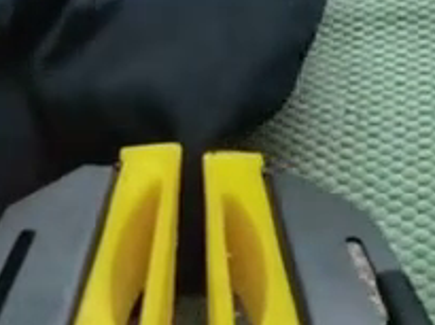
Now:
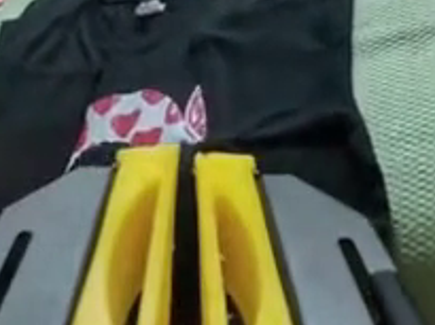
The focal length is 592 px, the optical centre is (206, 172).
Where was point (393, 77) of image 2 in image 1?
[391, 78]
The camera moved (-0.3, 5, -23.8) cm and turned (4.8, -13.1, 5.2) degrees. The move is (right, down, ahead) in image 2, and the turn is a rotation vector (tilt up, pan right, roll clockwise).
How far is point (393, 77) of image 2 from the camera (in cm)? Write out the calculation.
Match in image 1: (391, 78)
Lens distortion: too large to triangulate
Depth ~ 52.6 cm
